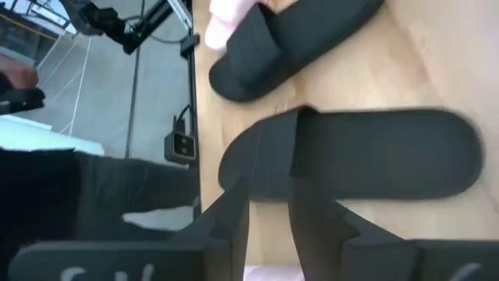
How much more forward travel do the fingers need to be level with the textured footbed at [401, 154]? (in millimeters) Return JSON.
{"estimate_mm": 114}
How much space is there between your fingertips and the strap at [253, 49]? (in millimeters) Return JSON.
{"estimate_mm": 266}
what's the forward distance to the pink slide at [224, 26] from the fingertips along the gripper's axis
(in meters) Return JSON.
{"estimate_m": 0.399}
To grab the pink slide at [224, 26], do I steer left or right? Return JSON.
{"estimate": "left"}
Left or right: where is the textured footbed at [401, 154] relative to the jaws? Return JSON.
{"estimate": "right"}
